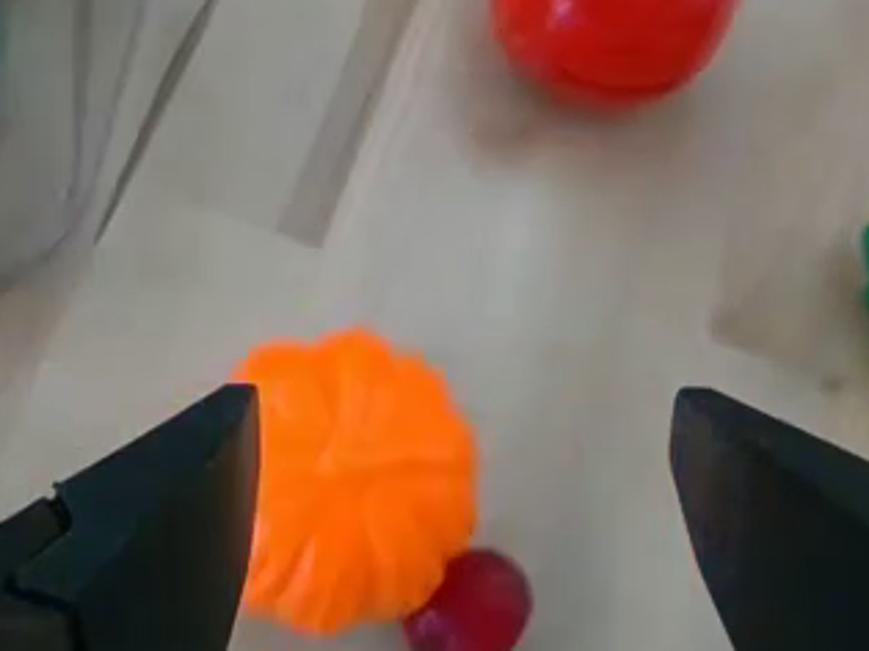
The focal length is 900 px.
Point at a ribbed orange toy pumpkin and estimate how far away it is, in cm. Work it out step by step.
Location: (360, 478)
Edge pixels: (352, 329), (363, 621)
Apparent span = sqrt((363 - 352)^2 + (621 - 329)^2) = 292 px
Real span ≈ 4.8 cm
Distance = focal length * real span / apparent span = 900 * 4.8 / 292 = 14.8 cm
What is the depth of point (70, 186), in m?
0.188
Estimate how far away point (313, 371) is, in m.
0.152
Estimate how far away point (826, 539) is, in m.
0.075
